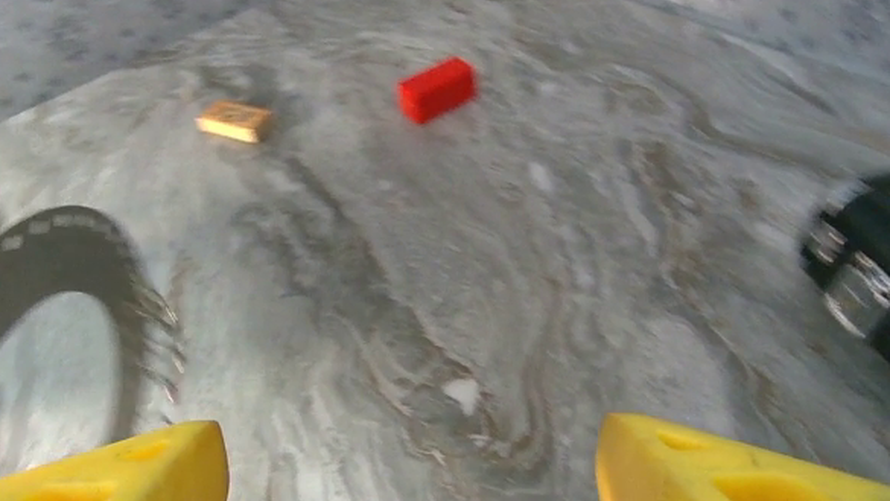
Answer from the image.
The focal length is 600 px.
The red block at 437,89 sits 412 millimetres from the gripper's fingertips.
